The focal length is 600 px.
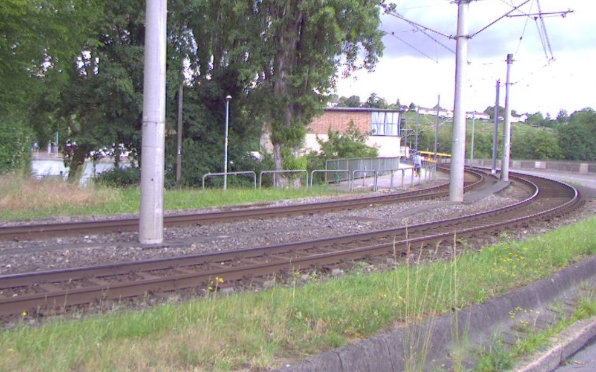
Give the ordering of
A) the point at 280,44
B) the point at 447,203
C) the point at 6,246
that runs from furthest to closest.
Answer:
the point at 280,44 → the point at 447,203 → the point at 6,246

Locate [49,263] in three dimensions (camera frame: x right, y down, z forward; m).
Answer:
(-3.38, 1.02, 7.84)

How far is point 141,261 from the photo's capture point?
8.02m

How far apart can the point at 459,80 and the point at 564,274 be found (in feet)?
46.9

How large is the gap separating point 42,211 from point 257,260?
6.63m

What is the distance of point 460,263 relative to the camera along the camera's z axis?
7390 mm

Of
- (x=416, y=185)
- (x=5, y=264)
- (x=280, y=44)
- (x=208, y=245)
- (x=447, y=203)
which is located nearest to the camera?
(x=5, y=264)

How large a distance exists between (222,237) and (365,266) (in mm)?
3569

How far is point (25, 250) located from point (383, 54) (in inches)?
887

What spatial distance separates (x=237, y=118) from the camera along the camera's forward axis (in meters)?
29.1

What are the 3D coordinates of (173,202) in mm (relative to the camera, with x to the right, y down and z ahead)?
(-3396, 431, 16062)

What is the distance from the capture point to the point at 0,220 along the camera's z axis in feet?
38.6

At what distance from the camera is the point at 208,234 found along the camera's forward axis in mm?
11155

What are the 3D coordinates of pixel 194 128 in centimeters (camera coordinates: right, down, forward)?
(-469, -253, 2678)

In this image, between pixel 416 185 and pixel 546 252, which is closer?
pixel 546 252

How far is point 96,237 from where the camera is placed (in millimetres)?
9688

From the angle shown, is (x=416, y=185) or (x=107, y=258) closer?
(x=107, y=258)

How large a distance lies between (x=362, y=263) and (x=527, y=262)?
6.77 ft

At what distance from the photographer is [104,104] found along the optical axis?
78.6 ft

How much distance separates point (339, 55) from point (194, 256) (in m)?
18.5

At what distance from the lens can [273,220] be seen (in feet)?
43.2

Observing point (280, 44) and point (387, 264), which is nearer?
point (387, 264)

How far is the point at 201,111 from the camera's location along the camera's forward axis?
91.5 ft
